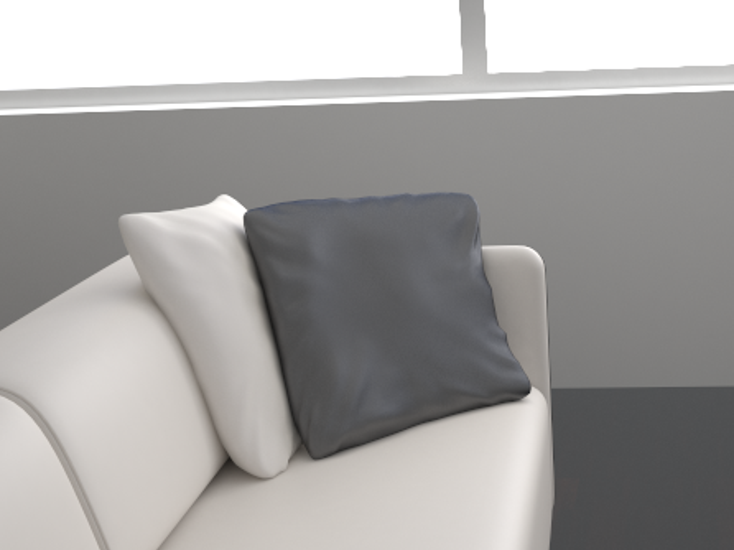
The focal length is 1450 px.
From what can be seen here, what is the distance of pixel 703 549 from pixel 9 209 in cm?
246

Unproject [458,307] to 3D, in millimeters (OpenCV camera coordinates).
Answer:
(185, 64, 2929)

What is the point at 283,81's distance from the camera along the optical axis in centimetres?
451

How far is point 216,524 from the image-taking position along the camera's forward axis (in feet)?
8.02

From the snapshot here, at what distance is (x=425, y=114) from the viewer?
423cm

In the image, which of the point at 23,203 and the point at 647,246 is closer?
the point at 647,246

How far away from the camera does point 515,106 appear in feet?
13.7

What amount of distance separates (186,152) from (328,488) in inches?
80.9

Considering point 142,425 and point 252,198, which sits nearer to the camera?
point 142,425

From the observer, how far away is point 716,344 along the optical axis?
420 cm

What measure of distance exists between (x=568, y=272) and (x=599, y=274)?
92 millimetres

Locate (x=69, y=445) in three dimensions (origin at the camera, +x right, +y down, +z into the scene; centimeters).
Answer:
(-42, 24, 215)

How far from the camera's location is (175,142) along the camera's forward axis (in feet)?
14.5

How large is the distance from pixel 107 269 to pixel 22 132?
176 cm

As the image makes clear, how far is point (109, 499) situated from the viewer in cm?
219

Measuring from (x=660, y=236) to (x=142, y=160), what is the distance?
1.57 metres

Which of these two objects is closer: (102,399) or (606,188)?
(102,399)

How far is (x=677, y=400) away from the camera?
4114 millimetres

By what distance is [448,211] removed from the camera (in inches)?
119

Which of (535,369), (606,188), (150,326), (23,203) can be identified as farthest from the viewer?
(23,203)

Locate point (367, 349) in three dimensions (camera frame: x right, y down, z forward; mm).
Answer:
(4, 141, 2807)

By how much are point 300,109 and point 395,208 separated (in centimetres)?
140

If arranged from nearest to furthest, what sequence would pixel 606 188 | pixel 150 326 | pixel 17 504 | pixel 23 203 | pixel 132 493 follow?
pixel 17 504 → pixel 132 493 → pixel 150 326 → pixel 606 188 → pixel 23 203
